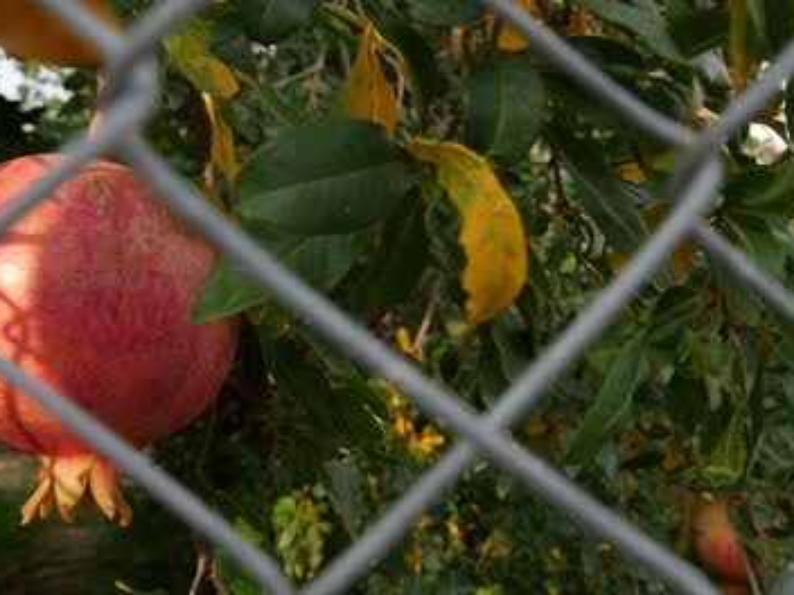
Give the depth of the green leaf located at 323,179 relative to the camera. Reply in plain English. About 458 millimetres from the camera.
How long would a straight line from the yellow leaf located at 481,226 to the red pomegranate located at 68,323 be? Reply in plain English. Roughly 126 millimetres.
When you look at this picture and think about how far things are from the camera, which would you say is nearer, the yellow leaf located at 481,226 or pixel 134,312? Reply in plain English. Going with the yellow leaf located at 481,226.
Give the depth of the red pomegranate located at 68,323 relative to the camera. Reply in plain English. About 487 millimetres.
